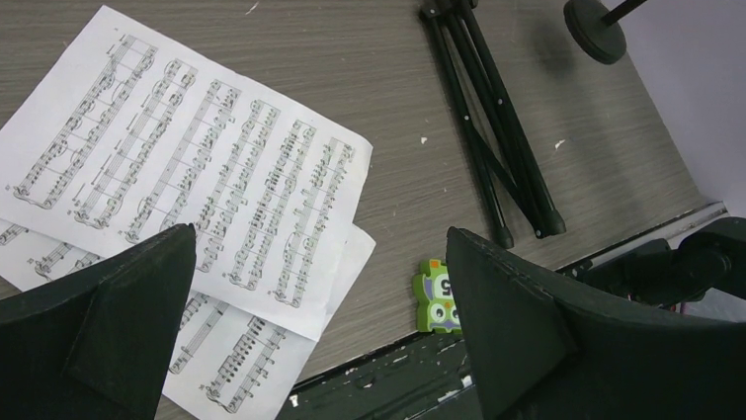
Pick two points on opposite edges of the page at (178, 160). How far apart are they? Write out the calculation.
Real span ≈ 29.4 cm
Edges: (25, 101), (349, 227)
Span in pixels = √((349 − 25)² + (227 − 101)²) = 348 px
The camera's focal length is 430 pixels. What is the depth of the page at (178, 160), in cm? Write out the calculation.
Distance = focal length × real span ÷ span in pixels = 430 × 29.4 ÷ 348 = 36.3 cm
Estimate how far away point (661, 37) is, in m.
0.710
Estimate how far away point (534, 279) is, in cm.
9.2
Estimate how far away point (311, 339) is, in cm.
35.1
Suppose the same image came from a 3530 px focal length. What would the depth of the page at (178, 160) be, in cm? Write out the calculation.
Distance = focal length × real span ÷ span in pixels = 3530 × 29.4 ÷ 348 = 298.2 cm
